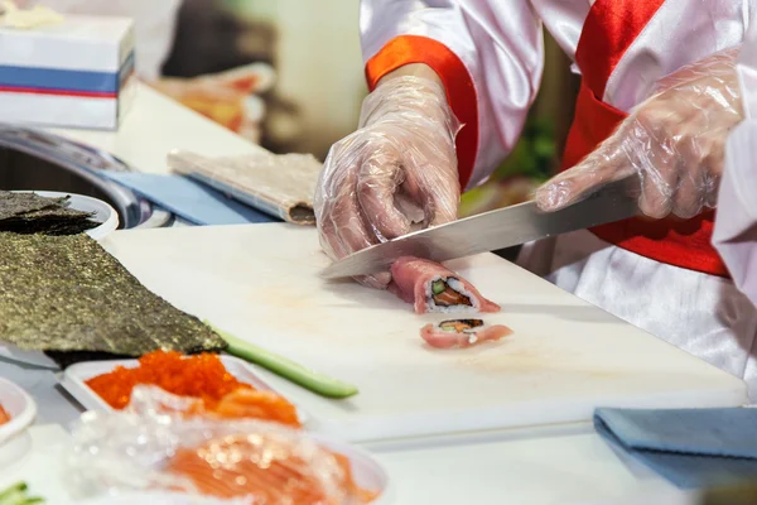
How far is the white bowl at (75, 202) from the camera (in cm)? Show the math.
Opposite edges: (17, 190), (102, 239)
Actual span ≈ 7.4 cm
Span in the image = √((102 - 17)² + (239 - 190)²) = 98 px
Focal length ≈ 1760 px
Distance from the camera = focal length · actual span / span in the image = 1760 · 7.4 / 98 = 132.9 cm
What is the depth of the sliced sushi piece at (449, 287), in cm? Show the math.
Opposite edges: (403, 257), (493, 312)
Actual span ≈ 7.3 cm
Span in the image = √((493 - 403)² + (312 - 257)²) = 105 px
Distance from the camera = focal length · actual span / span in the image = 1760 · 7.3 / 105 = 122.4 cm
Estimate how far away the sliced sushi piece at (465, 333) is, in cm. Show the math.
Opposite edges: (420, 336), (511, 330)
Actual span ≈ 5.9 cm
Span in the image = √((511 - 420)² + (336 - 330)²) = 91 px
Distance from the camera = focal length · actual span / span in the image = 1760 · 5.9 / 91 = 114.1 cm
